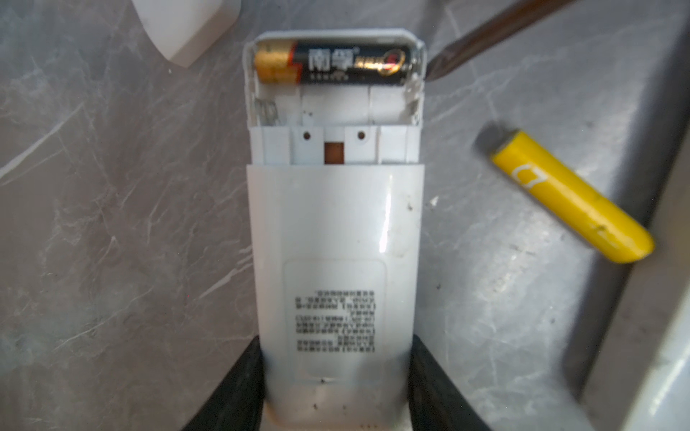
(1) From the image, estimate how long the black-and-gold battery at (288, 61) really is. Answer in a sentence.
Solution: The longest side of the black-and-gold battery at (288, 61) is approximately 4.4 centimeters.
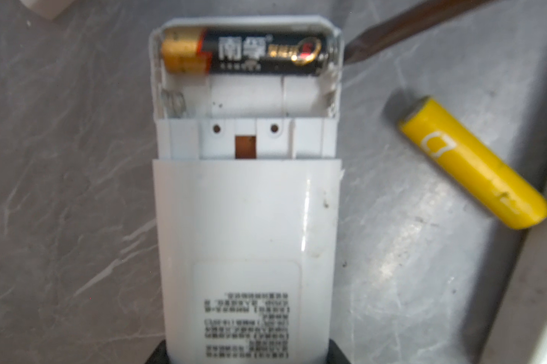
(2) From the image, estimate how long the yellow battery at (430, 126) really is. Answer in a sentence.
Solution: The longest side of the yellow battery at (430, 126) is approximately 4.3 centimeters.
